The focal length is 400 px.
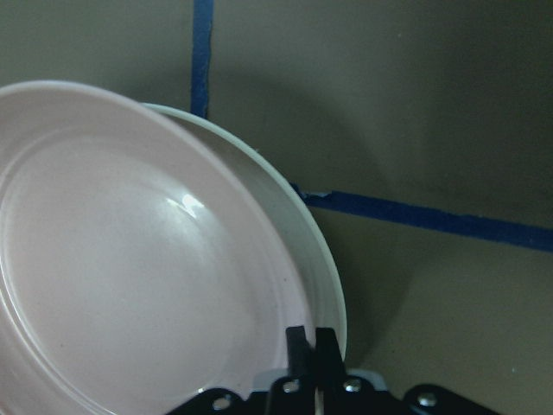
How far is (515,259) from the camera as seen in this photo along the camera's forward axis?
6.79 inches

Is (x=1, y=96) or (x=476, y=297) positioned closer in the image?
(x=1, y=96)

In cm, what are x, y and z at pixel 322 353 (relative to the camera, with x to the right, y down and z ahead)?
(1.4, 5.0, 13.6)

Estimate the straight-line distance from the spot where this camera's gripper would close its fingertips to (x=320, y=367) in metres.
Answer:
0.03

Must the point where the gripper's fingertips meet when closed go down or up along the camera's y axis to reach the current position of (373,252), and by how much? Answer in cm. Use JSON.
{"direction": "up", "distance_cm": 3.6}

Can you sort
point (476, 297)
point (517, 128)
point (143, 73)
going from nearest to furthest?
1. point (517, 128)
2. point (476, 297)
3. point (143, 73)

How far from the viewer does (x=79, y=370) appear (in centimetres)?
20.9

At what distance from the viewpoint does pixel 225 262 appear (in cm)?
17.4

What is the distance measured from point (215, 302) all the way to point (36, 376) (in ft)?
0.38

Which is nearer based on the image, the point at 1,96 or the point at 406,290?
the point at 1,96

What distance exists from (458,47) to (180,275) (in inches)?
5.95

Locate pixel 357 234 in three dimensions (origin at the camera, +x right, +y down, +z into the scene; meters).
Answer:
(0.037, 0.013, 0.191)

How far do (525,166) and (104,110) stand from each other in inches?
6.78

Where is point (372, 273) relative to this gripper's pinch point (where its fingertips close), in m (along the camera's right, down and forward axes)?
(0.033, -0.026, 0.034)

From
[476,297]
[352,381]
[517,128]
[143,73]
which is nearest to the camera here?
[352,381]

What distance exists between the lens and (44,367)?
212 millimetres

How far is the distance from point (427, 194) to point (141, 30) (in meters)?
0.16

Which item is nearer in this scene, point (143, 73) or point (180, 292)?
point (180, 292)

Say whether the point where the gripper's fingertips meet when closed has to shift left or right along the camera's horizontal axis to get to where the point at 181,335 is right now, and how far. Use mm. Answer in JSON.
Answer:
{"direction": "left", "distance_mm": 58}

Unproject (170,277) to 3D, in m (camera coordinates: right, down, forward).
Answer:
(-0.050, 0.033, 0.183)

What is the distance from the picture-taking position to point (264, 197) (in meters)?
0.18

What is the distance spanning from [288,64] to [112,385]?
0.598ft

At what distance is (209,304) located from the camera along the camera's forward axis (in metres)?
0.18

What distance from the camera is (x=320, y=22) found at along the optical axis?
6.72 inches

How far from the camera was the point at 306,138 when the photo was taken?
186mm

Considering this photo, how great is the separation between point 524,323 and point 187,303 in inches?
6.02

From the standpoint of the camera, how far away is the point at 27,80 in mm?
229
